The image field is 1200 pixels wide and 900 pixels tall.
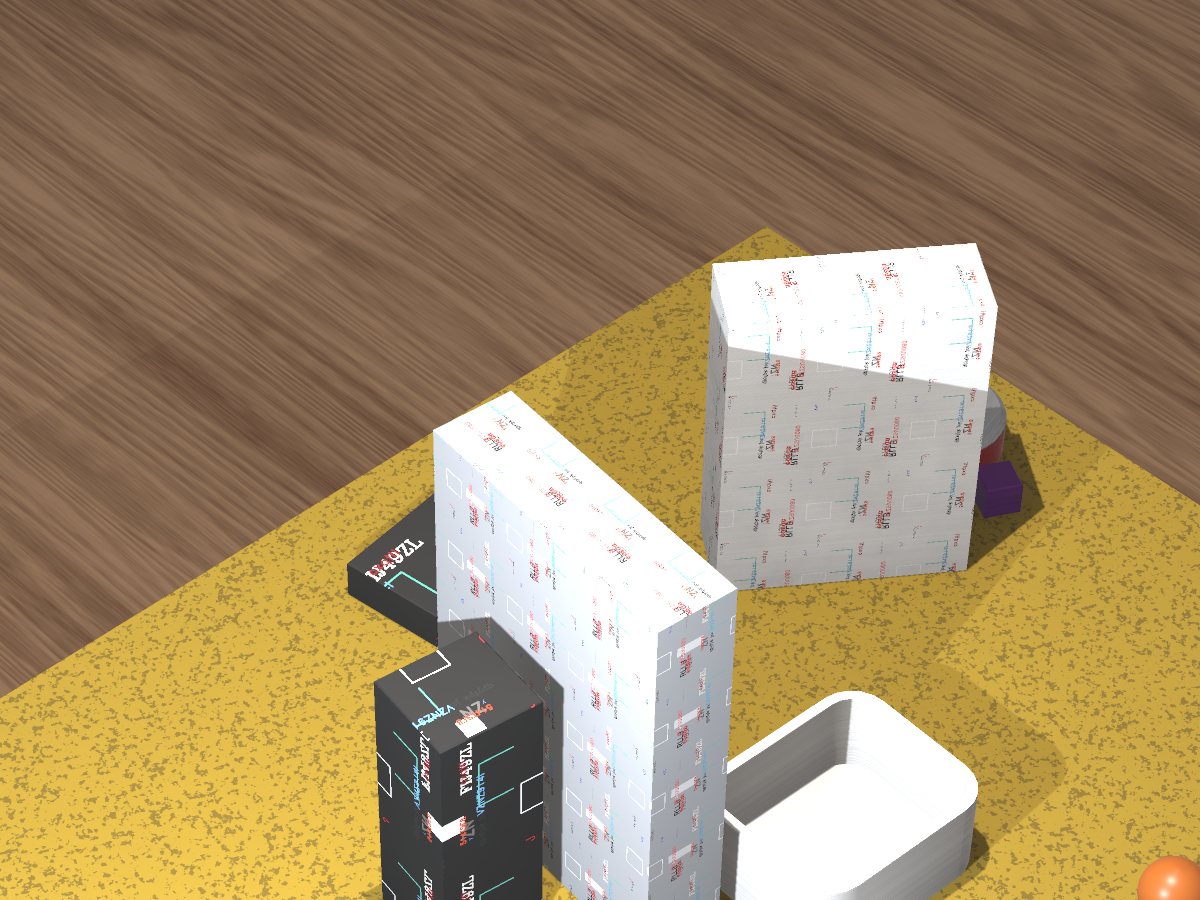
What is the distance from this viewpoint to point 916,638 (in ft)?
7.311

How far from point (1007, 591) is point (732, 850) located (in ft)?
1.045

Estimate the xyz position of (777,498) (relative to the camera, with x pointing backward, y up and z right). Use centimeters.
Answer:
(-220.6, -3.0, 11.1)

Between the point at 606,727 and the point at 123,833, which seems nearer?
the point at 606,727

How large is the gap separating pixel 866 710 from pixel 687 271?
174.0 cm

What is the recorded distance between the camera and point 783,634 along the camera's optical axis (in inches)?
87.77

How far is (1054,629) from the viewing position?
2.236m

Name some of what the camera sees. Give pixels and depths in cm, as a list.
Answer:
- box [845,414]: 216.6 cm
- bin [846,809]: 211.8 cm

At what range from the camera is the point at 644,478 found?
233.3 centimetres

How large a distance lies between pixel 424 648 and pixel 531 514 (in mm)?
328

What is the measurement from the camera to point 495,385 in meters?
3.672

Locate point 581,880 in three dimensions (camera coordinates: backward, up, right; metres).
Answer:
(-2.051, -0.250, -0.011)

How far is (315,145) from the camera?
3966 millimetres

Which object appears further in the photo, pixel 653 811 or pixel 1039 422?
pixel 1039 422

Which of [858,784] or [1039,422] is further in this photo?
[1039,422]

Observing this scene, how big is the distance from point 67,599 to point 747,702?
1.387 m

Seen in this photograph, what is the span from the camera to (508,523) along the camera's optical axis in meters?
1.932

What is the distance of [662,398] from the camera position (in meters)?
2.392
